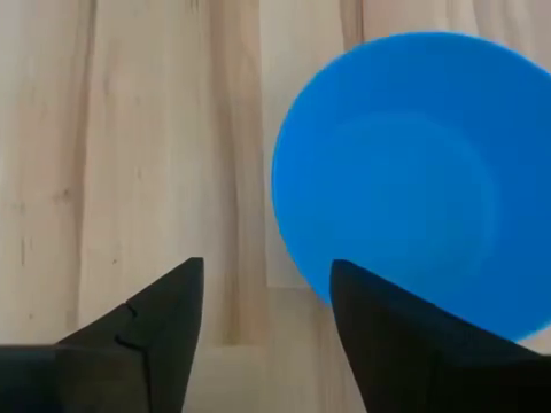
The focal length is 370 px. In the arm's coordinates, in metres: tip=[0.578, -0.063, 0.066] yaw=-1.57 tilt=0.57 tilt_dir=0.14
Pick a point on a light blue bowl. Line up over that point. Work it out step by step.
Light blue bowl: pixel (439, 172)
Going straight down, the gripper lands at: (276, 277)
Error right in the image ≈ 0.080 m
Error up in the image ≈ 0.051 m
Image right, in the arm's axes = (cos(yaw), sin(yaw)) = (cos(-1.57), sin(-1.57)) = (0.001, -1.000)
Image up, in the arm's axes = (-sin(yaw), cos(yaw)) = (1.000, 0.001)
Move = error right × image right + error up × image up = 0.080 × (0.001, -1.000) + 0.051 × (1.000, 0.001) = (0.051, -0.080) m
Target = tip + move = (0.578, -0.063) + (0.051, -0.080) = (0.629, -0.143) m
Length of the move = √(0.051² + (-0.080)²) = 0.095 m
Already lined up (within 0.02 m)? 0.095 ≥ 0.02, so no
